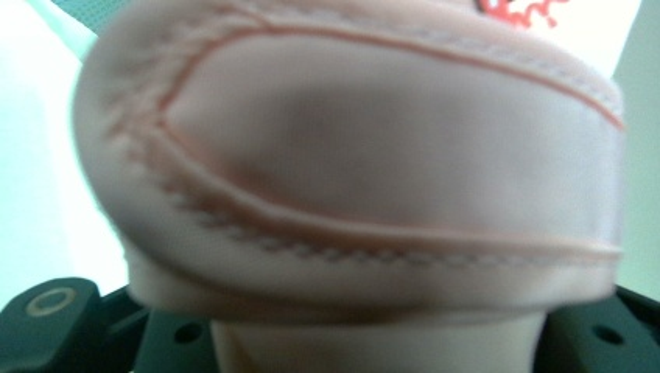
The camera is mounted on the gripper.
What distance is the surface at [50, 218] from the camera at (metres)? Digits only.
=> 0.150
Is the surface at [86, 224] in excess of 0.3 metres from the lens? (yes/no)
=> no
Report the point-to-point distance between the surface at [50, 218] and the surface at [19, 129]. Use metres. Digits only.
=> 0.044
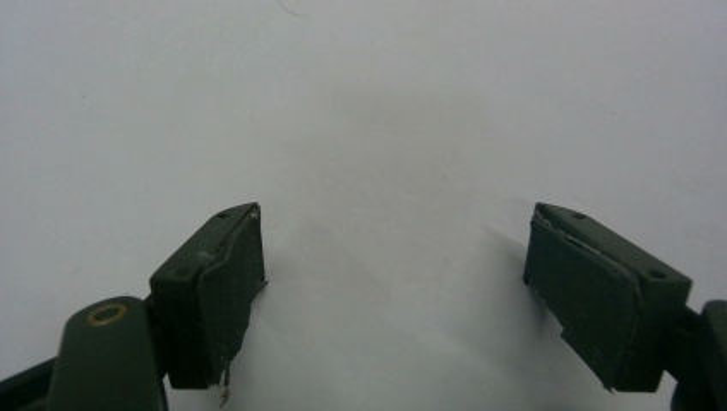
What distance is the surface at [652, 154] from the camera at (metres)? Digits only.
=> 0.148
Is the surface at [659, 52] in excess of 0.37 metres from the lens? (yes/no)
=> no
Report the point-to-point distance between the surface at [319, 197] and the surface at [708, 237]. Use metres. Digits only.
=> 0.143
